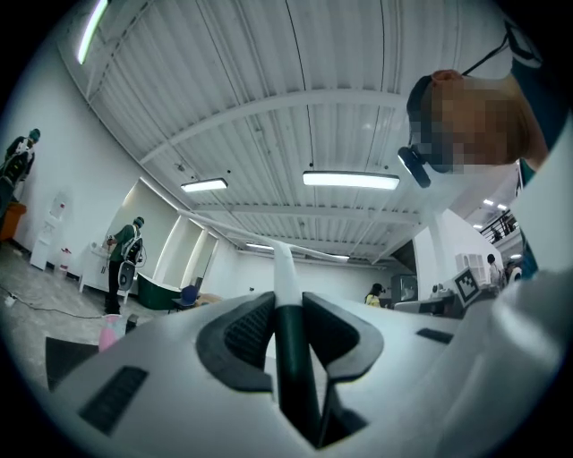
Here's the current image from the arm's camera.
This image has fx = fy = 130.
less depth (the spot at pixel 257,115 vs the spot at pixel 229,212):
the spot at pixel 257,115
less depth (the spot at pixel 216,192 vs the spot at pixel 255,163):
the spot at pixel 255,163
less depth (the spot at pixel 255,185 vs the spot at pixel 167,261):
the spot at pixel 255,185
